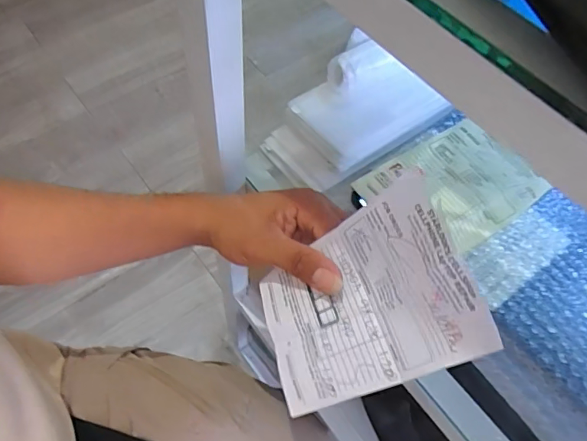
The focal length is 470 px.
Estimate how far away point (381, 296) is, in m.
0.283
